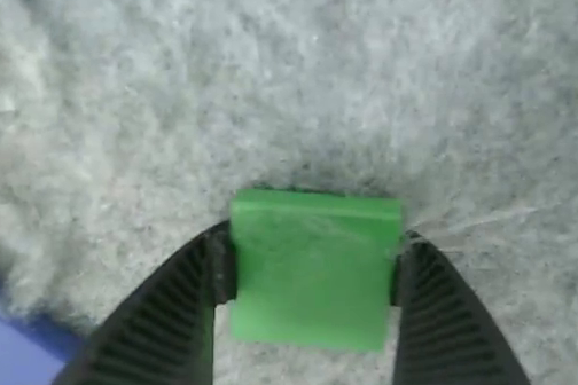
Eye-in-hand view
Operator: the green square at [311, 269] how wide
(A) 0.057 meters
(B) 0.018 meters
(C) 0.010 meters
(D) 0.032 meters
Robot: (D)
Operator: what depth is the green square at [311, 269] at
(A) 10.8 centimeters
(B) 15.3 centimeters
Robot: (A)
